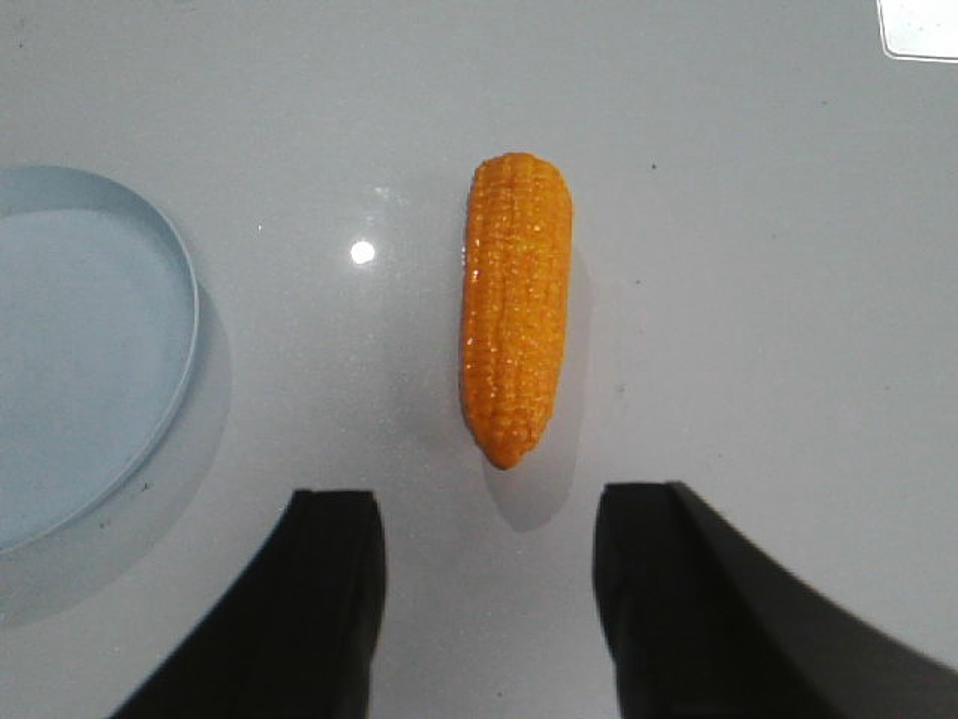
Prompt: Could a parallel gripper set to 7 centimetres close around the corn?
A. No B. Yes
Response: B

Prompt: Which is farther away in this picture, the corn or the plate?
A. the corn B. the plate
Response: B

